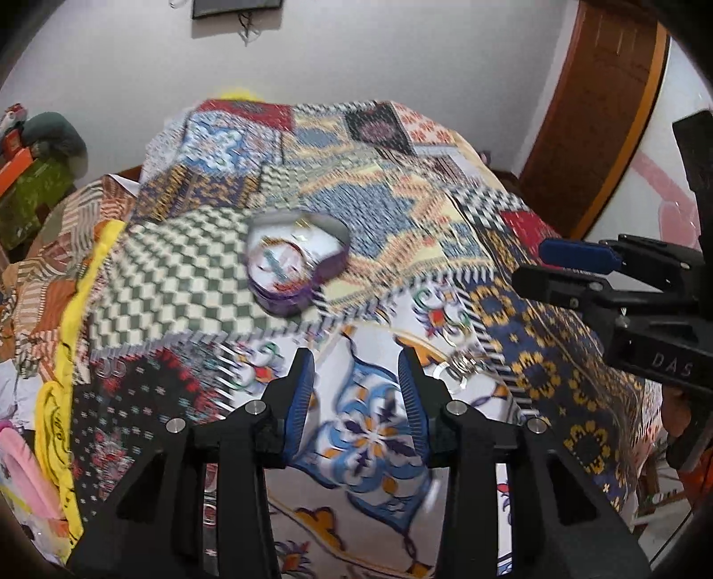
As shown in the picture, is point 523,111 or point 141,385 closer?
point 141,385

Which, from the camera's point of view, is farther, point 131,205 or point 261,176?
point 131,205

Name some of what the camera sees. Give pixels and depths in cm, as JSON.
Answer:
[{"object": "open heart-shaped box", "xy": [297, 263], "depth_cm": 23.3}]

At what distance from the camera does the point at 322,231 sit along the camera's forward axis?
26.1 centimetres

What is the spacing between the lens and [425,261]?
237mm

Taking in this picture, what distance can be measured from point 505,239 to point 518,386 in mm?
208

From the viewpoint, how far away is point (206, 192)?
356 mm

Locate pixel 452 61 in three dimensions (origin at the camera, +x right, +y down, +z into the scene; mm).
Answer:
(542, -1291, 1103)

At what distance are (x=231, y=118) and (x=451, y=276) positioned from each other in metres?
0.536

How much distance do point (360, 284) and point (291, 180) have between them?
26.0 cm

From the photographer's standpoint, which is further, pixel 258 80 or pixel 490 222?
pixel 258 80

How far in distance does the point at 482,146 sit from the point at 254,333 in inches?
81.41

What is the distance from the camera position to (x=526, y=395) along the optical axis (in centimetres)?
15.2

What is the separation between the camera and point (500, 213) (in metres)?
0.347

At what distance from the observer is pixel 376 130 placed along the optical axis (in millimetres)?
633

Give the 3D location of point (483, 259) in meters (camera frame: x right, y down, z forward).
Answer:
(0.123, -0.027, 0.247)

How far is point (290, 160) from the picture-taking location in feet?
1.532

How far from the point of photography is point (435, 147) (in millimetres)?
608
